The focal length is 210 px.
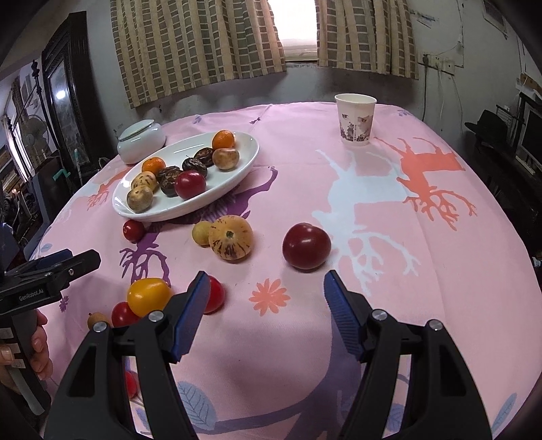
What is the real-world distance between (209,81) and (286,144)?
74.5 cm

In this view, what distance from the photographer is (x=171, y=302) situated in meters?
0.084

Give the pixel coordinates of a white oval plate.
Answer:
[244,158]

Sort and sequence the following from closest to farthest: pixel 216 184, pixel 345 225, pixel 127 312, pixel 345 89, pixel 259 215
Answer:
pixel 127 312
pixel 345 225
pixel 259 215
pixel 216 184
pixel 345 89

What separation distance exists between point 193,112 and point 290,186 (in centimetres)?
104.0

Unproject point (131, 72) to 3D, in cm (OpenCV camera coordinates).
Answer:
(-78.6, -85.4, 77.1)

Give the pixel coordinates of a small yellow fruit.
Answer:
(200, 232)

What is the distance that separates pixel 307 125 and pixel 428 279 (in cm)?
37.0

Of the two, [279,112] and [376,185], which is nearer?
[376,185]

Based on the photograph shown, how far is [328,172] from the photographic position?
0.901 feet

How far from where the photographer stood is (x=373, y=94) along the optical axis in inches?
31.05

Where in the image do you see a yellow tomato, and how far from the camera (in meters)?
(148,295), 0.145 meters

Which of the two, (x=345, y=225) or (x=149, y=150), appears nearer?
(x=345, y=225)

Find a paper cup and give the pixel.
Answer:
(355, 119)

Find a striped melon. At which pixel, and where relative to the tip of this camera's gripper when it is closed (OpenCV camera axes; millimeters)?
[230, 242], offset (-34, -18, 50)

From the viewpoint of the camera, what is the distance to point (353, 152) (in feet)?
0.997

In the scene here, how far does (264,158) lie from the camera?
329mm

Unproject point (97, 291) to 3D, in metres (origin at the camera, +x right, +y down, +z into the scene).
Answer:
(-0.212, 0.087, 0.182)

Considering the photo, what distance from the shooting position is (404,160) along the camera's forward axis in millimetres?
262

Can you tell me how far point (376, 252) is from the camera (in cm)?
17.2

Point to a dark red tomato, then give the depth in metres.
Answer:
[306, 246], 0.160 metres

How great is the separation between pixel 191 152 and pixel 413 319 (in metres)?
0.429

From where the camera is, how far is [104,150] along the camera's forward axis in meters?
1.102
